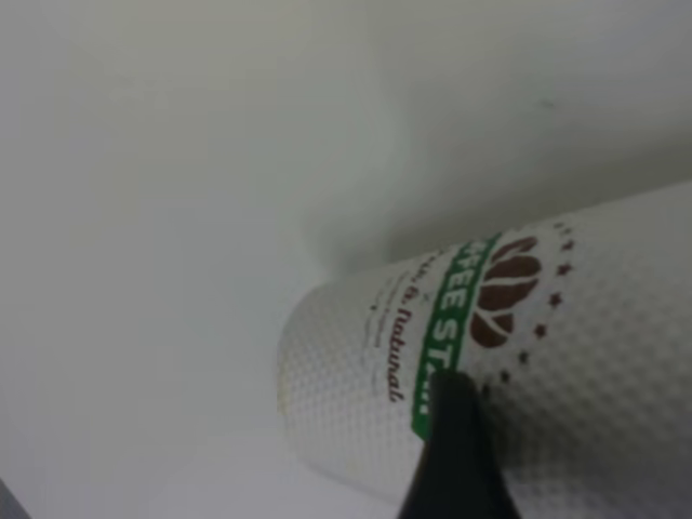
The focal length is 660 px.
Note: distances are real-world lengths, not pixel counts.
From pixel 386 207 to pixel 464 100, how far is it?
45 millimetres

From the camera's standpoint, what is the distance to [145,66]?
0.800ft

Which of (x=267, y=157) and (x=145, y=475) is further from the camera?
(x=145, y=475)

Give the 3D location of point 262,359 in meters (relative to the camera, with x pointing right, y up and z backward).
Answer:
(-0.039, -0.039, -0.281)

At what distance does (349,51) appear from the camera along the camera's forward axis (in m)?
0.20

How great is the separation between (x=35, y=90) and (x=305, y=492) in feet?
0.69

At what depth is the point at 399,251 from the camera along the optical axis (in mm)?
221

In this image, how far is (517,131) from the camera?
0.18 m

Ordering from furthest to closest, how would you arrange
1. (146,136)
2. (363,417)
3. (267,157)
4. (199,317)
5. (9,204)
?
(9,204)
(199,317)
(146,136)
(267,157)
(363,417)

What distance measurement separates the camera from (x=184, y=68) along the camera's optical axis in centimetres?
23.5

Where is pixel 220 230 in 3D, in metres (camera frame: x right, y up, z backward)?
(-0.052, 0.014, -0.261)

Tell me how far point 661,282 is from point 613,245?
14mm

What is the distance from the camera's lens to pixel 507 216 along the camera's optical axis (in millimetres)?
195

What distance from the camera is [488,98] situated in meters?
0.18

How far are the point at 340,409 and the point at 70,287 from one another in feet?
0.72

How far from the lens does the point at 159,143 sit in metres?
0.26

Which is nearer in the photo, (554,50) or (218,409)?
(554,50)
